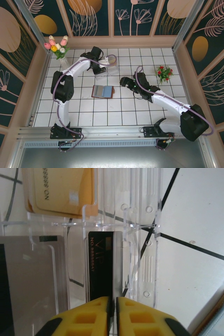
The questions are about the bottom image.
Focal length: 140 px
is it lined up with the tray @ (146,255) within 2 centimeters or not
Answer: no
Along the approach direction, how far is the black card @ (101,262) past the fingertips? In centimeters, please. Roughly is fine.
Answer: Around 2 centimeters to go.
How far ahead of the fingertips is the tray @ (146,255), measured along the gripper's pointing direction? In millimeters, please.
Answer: Close to 72 millimeters.
